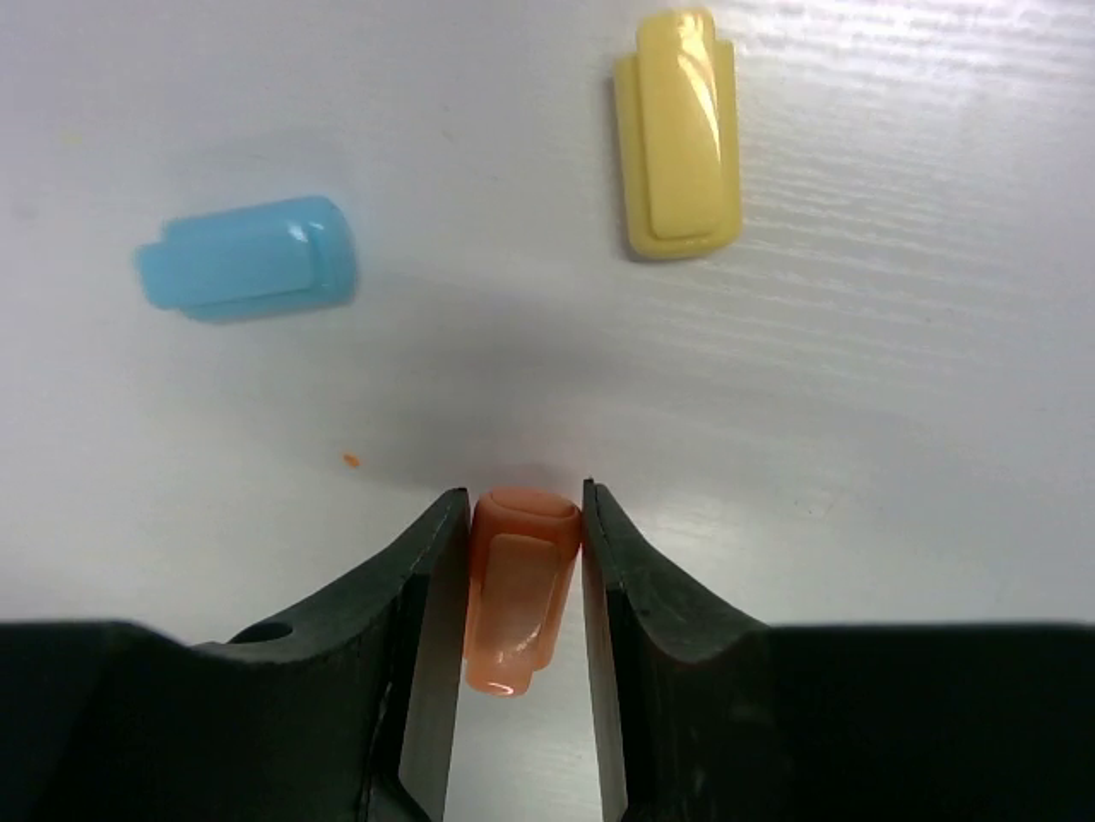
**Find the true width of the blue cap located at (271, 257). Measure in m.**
0.023 meters

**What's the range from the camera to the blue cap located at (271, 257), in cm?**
14.6 centimeters

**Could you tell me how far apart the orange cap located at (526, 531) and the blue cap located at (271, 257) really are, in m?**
0.081 meters

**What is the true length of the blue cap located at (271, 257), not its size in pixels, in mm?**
46 millimeters

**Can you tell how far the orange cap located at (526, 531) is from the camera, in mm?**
134 millimeters

